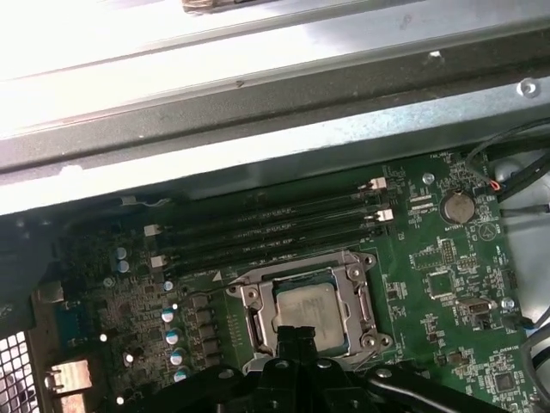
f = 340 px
Question: Distance of the point at x=275, y=102 from the lens in cm?
Answer: Roughly 8.3 cm.

Question: Which is the more faraway one, the point at x=49, y=165 or the point at x=125, y=34?
Answer: The point at x=125, y=34.

Question: quick q: the point at x=45, y=40 farther from cam than the point at x=278, y=147? True or false?
Answer: True.

